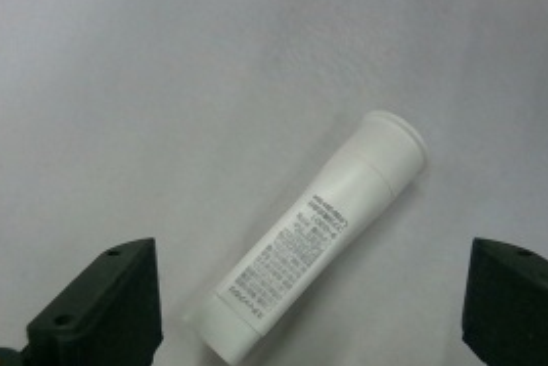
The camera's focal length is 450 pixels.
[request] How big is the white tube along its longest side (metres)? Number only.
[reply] 0.093
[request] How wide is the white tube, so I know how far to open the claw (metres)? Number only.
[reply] 0.020
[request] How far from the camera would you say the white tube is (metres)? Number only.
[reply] 0.135
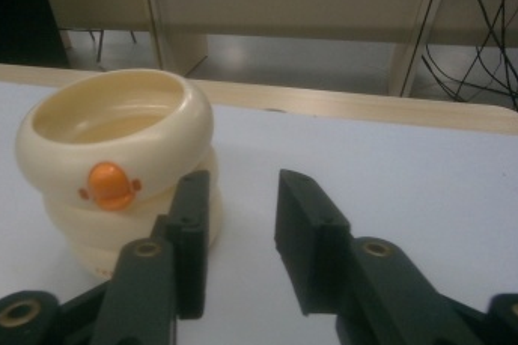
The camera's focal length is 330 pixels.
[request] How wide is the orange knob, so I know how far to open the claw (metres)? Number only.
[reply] 0.018
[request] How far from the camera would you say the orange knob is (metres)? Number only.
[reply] 0.137
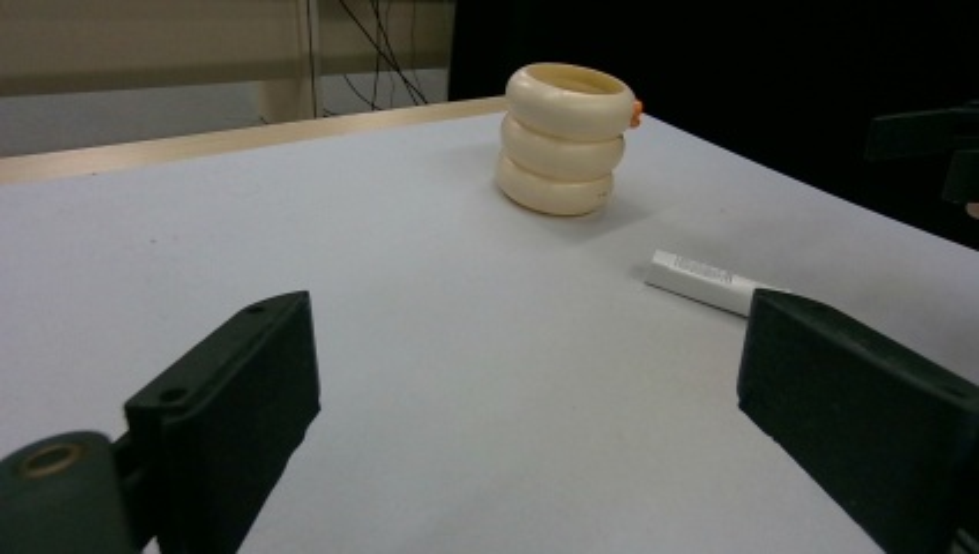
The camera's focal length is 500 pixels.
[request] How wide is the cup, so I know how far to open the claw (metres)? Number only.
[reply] 0.093
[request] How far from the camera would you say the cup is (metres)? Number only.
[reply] 0.370
